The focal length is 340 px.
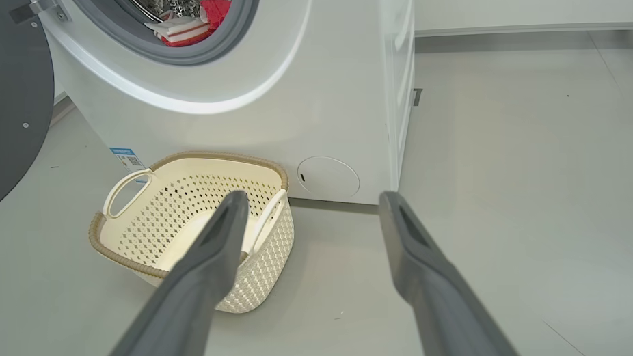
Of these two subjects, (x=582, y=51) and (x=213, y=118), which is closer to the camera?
(x=213, y=118)

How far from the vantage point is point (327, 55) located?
396mm

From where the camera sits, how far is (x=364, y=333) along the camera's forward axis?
1.511 ft

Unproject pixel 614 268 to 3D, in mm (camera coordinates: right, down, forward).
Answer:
(408, 124, 480)

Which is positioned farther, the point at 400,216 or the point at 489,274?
the point at 489,274

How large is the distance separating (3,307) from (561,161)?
3.481ft

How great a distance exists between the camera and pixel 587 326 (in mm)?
433

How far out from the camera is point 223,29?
0.42m

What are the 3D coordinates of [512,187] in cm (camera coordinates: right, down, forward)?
(33.6, 1.6, 60.4)

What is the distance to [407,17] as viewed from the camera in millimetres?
579

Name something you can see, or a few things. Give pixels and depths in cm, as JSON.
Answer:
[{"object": "basket", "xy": [217, 158], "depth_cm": 57.2}]

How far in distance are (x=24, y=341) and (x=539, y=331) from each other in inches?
30.18

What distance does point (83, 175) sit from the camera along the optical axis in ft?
2.85

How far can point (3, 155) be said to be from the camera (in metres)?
0.42

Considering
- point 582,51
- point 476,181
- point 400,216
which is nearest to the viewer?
point 400,216

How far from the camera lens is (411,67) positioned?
745mm

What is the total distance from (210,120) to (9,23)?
28.5 centimetres

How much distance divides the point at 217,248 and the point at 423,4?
0.98 metres
